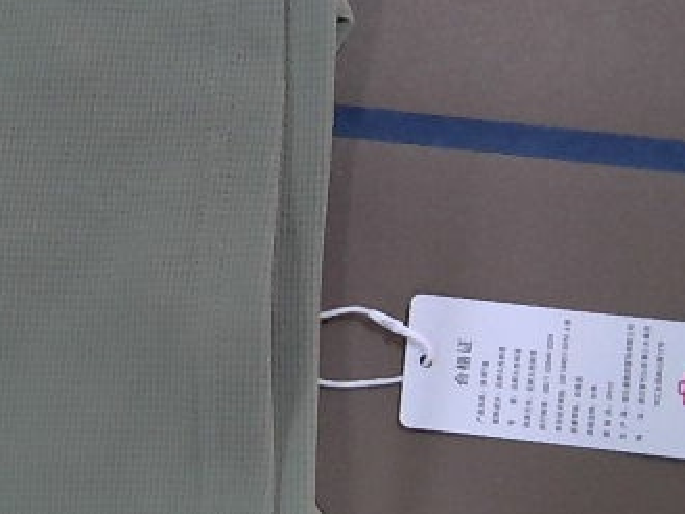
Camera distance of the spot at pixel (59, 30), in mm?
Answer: I'd say 294 millimeters.
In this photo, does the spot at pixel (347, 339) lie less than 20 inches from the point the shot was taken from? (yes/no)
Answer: yes
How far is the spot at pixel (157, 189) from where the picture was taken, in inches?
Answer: About 11.4 inches.
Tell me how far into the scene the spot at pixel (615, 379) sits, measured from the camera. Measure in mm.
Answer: About 299 millimeters.
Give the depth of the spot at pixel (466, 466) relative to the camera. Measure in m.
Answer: Its depth is about 0.291 meters.
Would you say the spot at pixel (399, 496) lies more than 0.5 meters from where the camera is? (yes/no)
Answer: no
